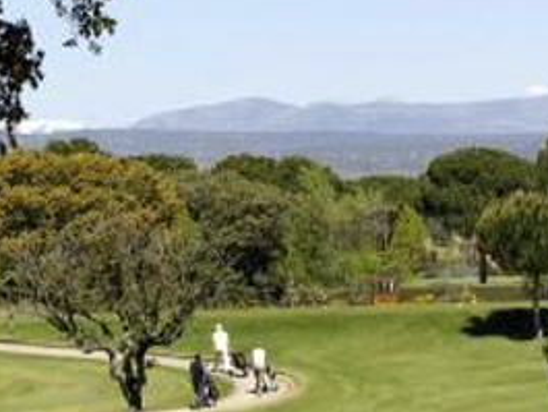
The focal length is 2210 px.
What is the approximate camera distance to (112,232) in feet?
233

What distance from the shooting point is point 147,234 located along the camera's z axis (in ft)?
233

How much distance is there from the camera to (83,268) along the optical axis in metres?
69.6

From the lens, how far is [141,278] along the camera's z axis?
228ft
